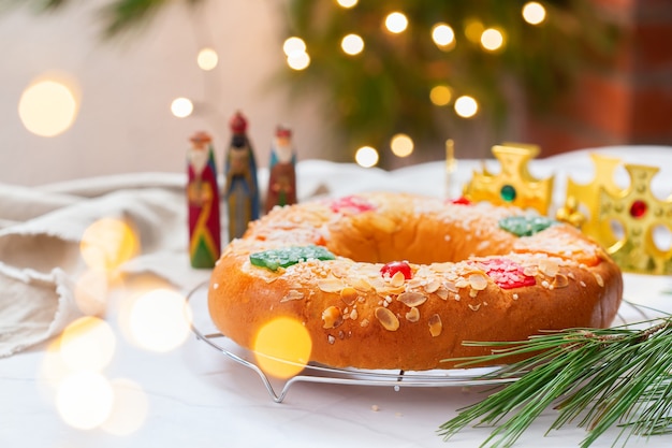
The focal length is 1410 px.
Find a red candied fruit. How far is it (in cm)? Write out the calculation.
Pixel: (507, 273)
Opposite edges: (479, 261), (535, 284)
Apparent size = sqrt((535 - 479)^2 + (284 - 261)^2) = 61 px
Physical size: about 4.0 cm
Distance = focal length * physical size / apparent size = 1410 * 4.0 / 61 = 92.5 cm
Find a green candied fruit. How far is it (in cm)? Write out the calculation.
Pixel: (289, 256)
Opposite edges: (250, 260), (333, 254)
Apparent size = sqrt((333 - 250)^2 + (260 - 254)^2) = 83 px
Physical size: about 5.6 cm
Distance = focal length * physical size / apparent size = 1410 * 5.6 / 83 = 95.1 cm
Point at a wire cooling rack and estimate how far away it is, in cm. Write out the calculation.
Pixel: (351, 374)
Opposite edges: (193, 332), (644, 319)
Apparent size = sqrt((644 - 193)^2 + (332 - 319)^2) = 451 px
Physical size: about 29.8 cm
Distance = focal length * physical size / apparent size = 1410 * 29.8 / 451 = 93.2 cm
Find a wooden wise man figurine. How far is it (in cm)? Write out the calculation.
Pixel: (203, 203)
Opposite edges: (200, 132), (205, 266)
Apparent size = sqrt((205 - 200)^2 + (266 - 132)^2) = 134 px
Physical size: about 11.5 cm
Distance = focal length * physical size / apparent size = 1410 * 11.5 / 134 = 121.0 cm
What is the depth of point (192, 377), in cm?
95.8
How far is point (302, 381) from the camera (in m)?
0.940
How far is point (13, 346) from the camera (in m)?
0.998
